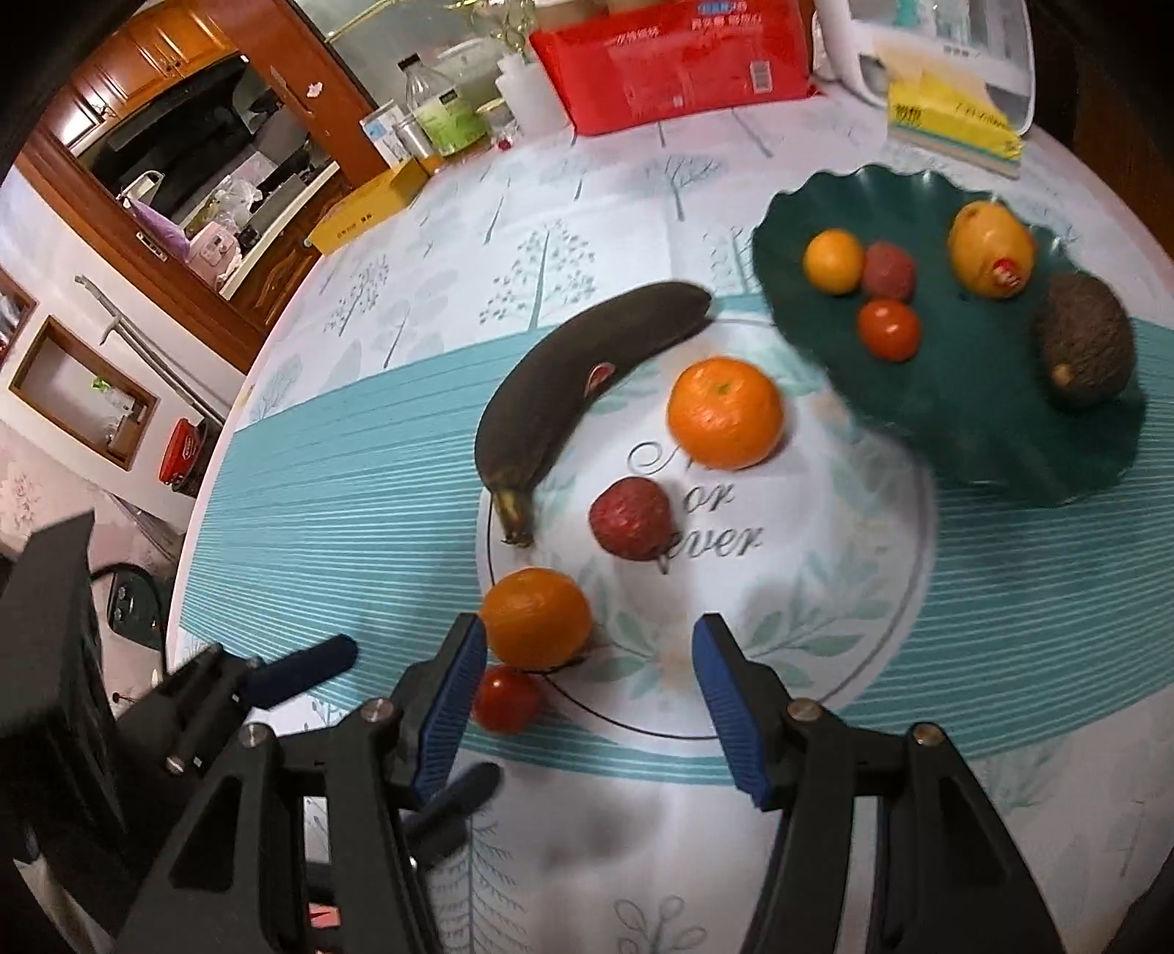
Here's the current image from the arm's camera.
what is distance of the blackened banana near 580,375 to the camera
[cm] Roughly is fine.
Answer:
Looks like 20 centimeters.
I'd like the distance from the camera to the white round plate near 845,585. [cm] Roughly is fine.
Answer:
I'd estimate 14 centimeters.
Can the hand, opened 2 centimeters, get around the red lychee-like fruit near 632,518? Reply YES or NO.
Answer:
NO
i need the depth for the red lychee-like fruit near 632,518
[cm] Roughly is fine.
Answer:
It's 16 centimeters away.
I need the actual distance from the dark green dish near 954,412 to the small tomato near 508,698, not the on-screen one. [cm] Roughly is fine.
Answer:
Close to 22 centimeters.
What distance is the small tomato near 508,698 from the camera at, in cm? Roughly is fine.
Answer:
Close to 15 centimeters.
